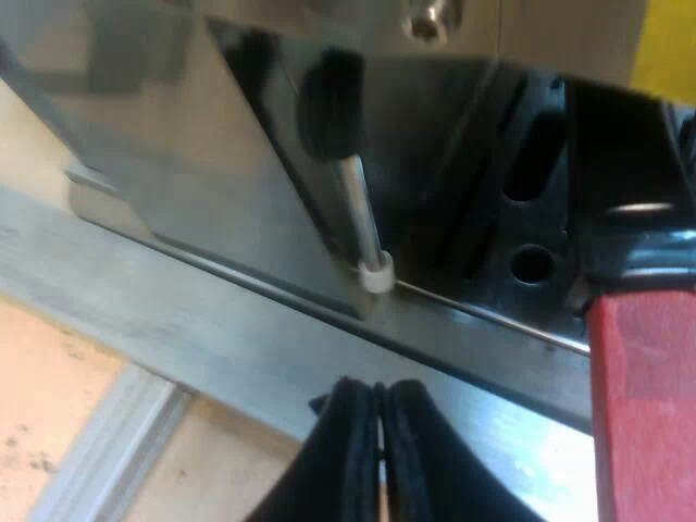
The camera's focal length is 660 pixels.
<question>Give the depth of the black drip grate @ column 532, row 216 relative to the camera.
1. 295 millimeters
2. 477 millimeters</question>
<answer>1. 295 millimeters</answer>
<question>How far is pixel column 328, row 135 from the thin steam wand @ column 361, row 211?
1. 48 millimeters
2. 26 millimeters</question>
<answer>1. 48 millimeters</answer>
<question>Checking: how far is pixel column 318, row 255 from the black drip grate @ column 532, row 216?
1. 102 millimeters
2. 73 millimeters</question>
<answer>1. 102 millimeters</answer>
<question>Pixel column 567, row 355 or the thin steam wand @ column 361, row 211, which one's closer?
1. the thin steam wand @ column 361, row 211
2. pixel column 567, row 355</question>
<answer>1. the thin steam wand @ column 361, row 211</answer>
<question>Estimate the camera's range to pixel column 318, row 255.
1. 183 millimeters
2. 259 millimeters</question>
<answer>2. 259 millimeters</answer>
